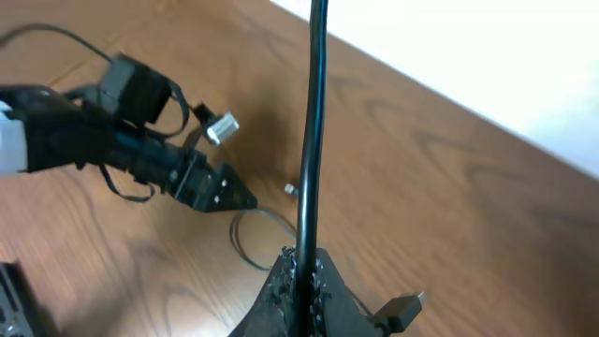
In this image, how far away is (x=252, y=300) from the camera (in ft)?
1.456

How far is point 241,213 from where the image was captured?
1.661ft

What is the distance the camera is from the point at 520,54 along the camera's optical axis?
1.325 ft

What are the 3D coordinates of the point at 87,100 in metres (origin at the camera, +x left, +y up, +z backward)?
(0.225, 0.072, -0.324)

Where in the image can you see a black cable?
(314, 122)

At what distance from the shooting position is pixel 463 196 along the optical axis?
47.1 cm

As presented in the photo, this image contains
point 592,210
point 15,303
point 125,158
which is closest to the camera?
point 125,158

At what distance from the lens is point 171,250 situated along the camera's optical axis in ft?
1.625

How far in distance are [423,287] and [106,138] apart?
1.434ft

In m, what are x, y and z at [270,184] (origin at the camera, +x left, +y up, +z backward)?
(0.044, -0.031, -0.523)

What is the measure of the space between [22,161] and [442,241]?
0.495 metres

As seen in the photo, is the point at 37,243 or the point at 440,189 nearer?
the point at 440,189

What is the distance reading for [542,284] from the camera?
0.404m

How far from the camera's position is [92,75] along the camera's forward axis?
28.13 inches

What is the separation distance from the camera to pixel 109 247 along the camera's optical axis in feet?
1.681

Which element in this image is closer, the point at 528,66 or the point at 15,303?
the point at 528,66

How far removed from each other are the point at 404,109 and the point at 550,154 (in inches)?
9.33
